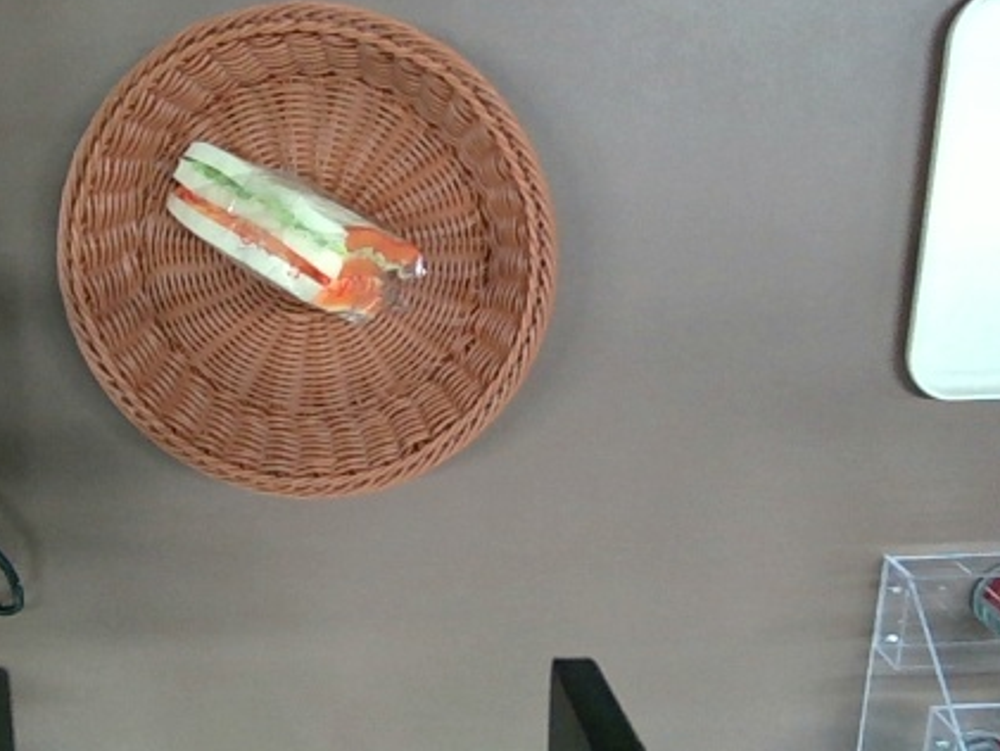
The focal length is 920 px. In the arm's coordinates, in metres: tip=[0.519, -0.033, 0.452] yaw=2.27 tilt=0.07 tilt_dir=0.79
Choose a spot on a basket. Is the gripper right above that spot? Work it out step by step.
Basket: at (279, 398)
Where the gripper would land: (382, 282)
Error right in the image ≈ -0.069 m
Error up in the image ≈ -0.073 m
Image right, in the arm's axes = (cos(yaw), sin(yaw)) = (cos(2.27), sin(2.27)) = (-0.644, 0.765)
Image up, in the arm's axes = (-sin(yaw), cos(yaw)) = (-0.765, -0.644)
Move = error right × image right + error up × image up = -0.069 × (-0.644, 0.765) + (-0.073) × (-0.765, -0.644) = (0.100, -0.006) m
Target = tip + move = (0.519, -0.033) + (0.100, -0.006) = (0.619, -0.039) m
Distance to move = √(0.100² + (-0.006)²) = 0.100 m
Lined up (within 0.02 m)? 0.100 ≥ 0.02, so no
